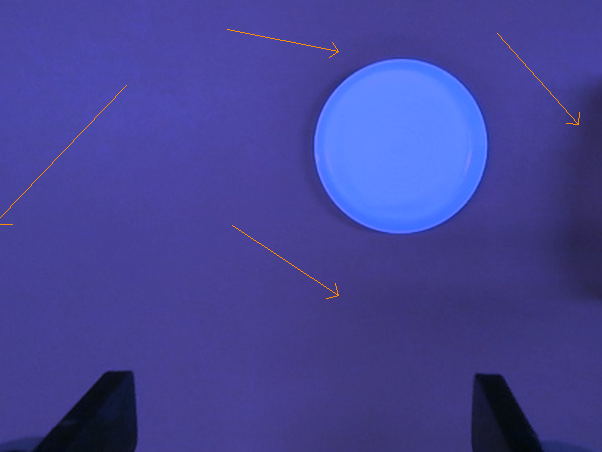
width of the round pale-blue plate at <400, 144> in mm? 188
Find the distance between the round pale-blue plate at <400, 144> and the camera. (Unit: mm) 627
